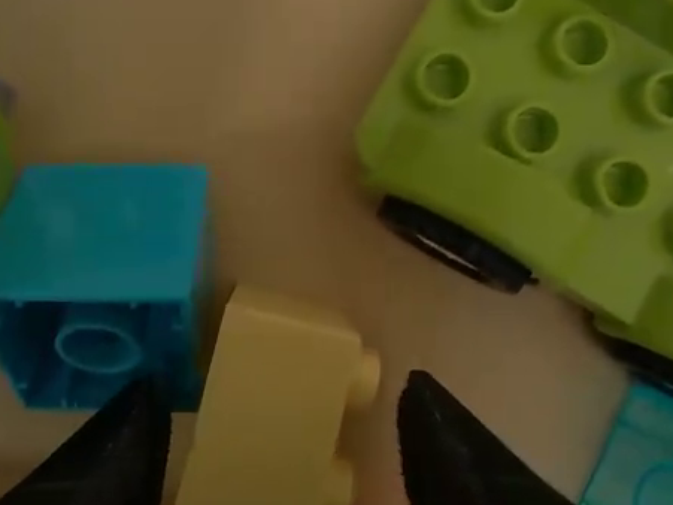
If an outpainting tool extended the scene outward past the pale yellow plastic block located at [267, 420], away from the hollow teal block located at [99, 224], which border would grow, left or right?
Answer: right
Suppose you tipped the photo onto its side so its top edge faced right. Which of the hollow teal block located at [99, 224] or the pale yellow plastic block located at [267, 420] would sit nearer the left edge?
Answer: the pale yellow plastic block
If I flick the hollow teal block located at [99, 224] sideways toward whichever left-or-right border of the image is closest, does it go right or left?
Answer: left
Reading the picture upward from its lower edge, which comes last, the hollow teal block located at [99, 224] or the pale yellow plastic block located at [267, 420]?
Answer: the hollow teal block
